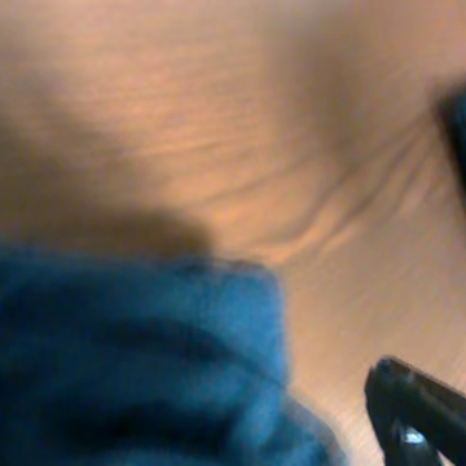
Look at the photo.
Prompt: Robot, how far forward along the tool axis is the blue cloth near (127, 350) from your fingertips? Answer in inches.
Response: 1.5in.

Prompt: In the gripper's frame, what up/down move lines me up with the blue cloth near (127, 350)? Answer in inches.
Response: Down: 1.0in.

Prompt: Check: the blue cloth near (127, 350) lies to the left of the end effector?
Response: Yes.

